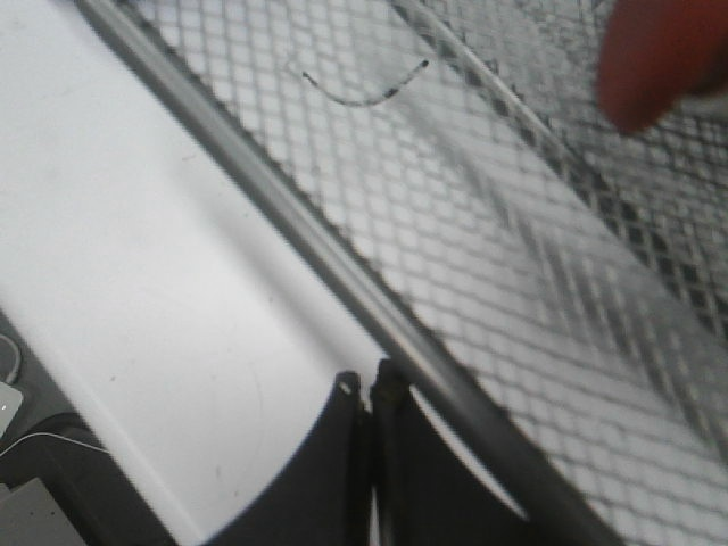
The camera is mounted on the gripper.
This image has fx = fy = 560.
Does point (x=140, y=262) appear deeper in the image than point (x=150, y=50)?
yes
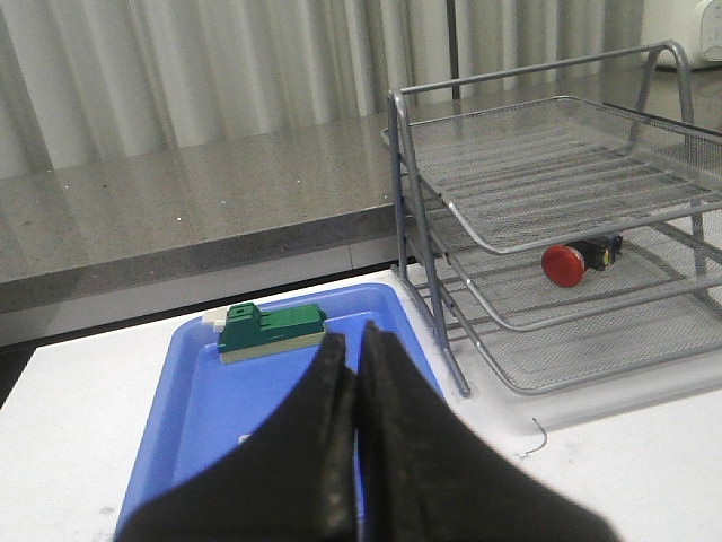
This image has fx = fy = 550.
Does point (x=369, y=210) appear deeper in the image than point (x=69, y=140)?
no
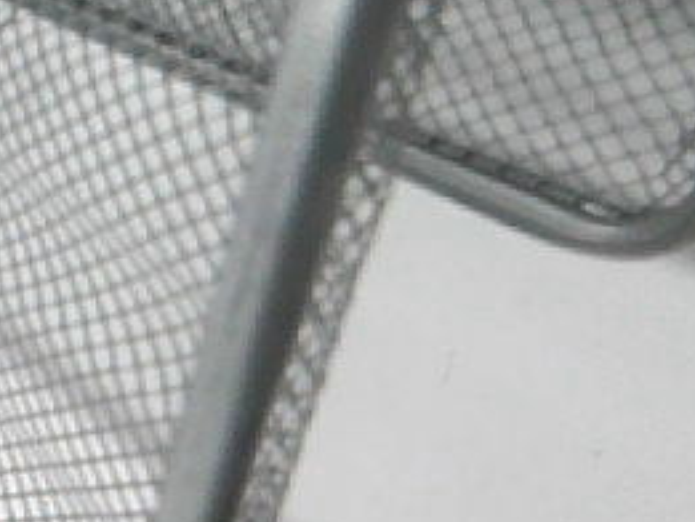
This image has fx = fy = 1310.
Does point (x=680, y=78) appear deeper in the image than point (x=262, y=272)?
yes
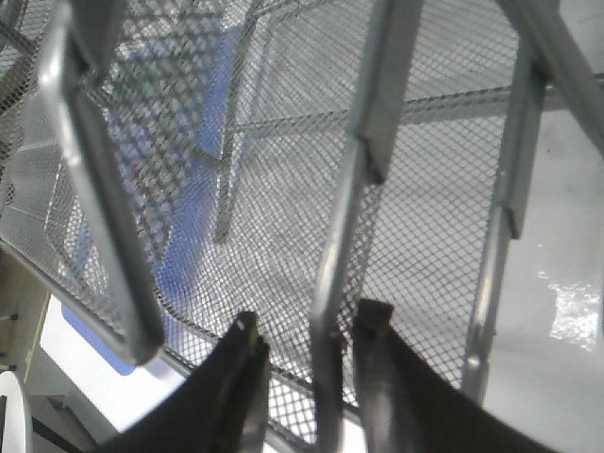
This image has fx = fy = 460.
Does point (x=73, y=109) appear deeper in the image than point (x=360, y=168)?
no
